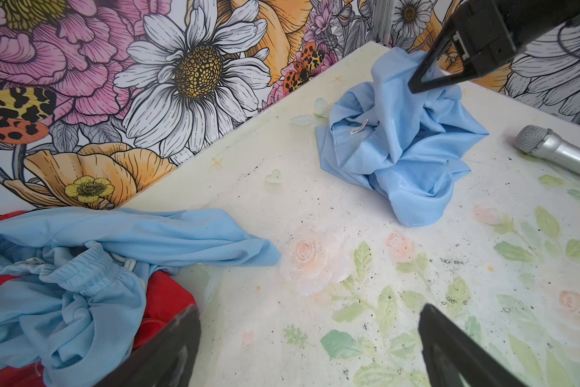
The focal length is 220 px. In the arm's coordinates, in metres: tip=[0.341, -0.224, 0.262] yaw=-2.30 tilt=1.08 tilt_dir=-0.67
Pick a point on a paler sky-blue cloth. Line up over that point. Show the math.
Paler sky-blue cloth: pixel (403, 154)
Spot straight below the gripper: (327, 347)
Gap right in the image ~ 0.130 m
Gap up in the image ~ 0.226 m
Image right, in the arm's axes = (cos(yaw), sin(yaw)) = (cos(-2.30), sin(-2.30)) = (-0.666, -0.746)
Image up, in the arm's axes = (-sin(yaw), cos(yaw)) = (0.746, -0.666)
Move = gap right * image right + gap up * image up = 0.130 * (-0.666, -0.746) + 0.226 * (0.746, -0.666) = (0.082, -0.247) m
Target = tip + move = (0.341, -0.224) + (0.082, -0.247) = (0.423, -0.471) m
Distance to move = sqrt(0.082**2 + (-0.247)**2) = 0.260 m
Already lined up (within 0.02 m)? 0.260 >= 0.02, so no
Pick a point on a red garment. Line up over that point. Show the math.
Red garment: pixel (169, 298)
Spot straight below the gripper: (327, 347)
Gap right in the image ~ -0.200 m
Gap up in the image ~ 0.049 m
Image right, in the arm's axes = (cos(yaw), sin(yaw)) = (cos(-2.30), sin(-2.30)) = (-0.666, -0.746)
Image up, in the arm's axes = (-sin(yaw), cos(yaw)) = (0.746, -0.666)
Move = gap right * image right + gap up * image up = -0.200 * (-0.666, -0.746) + 0.049 * (0.746, -0.666) = (0.170, 0.117) m
Target = tip + move = (0.341, -0.224) + (0.170, 0.117) = (0.511, -0.107) m
Distance to move = sqrt(0.170**2 + 0.117**2) = 0.206 m
Already lined up (within 0.02 m)? 0.206 >= 0.02, so no
